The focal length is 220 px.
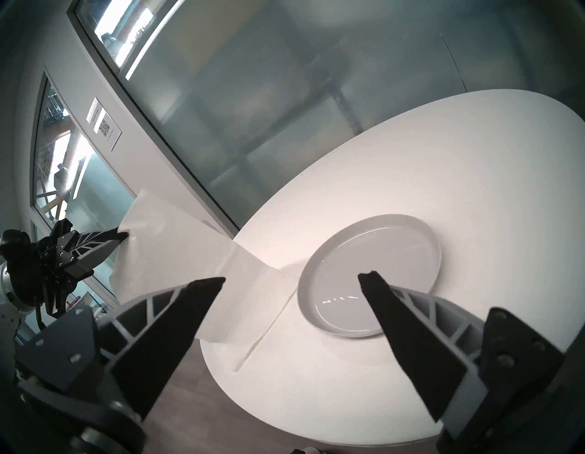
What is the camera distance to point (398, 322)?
80 mm

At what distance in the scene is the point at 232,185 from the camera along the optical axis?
1.282 metres

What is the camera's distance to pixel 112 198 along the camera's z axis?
176.8cm

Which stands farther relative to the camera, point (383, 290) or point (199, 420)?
point (199, 420)

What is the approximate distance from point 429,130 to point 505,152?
0.248 m

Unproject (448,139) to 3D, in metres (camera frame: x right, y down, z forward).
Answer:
(0.318, -0.163, 0.404)

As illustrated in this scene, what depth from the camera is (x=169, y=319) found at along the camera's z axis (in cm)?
7.1

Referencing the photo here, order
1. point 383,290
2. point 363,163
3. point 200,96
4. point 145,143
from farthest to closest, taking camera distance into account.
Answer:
point 145,143
point 200,96
point 363,163
point 383,290

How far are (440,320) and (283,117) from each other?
1.049 metres

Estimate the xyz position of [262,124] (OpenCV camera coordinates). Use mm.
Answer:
(-126, -457, 1030)

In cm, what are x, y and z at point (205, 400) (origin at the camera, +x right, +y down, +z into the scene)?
(-51.3, 109.7, 119.0)

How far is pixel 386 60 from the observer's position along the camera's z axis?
2.419 feet

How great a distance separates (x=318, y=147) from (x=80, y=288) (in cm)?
515.2

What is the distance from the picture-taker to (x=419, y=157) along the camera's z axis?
1.391 ft

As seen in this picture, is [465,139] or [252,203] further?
[252,203]

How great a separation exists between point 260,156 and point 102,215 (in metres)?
1.938

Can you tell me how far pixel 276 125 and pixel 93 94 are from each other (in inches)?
44.48

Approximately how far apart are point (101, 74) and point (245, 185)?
1.028 meters

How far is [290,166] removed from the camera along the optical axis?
3.685 ft

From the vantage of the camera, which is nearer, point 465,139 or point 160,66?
point 465,139

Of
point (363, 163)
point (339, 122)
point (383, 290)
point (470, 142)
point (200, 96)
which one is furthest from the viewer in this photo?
point (200, 96)

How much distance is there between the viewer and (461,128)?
40.9 centimetres

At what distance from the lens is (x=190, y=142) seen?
1.184 metres
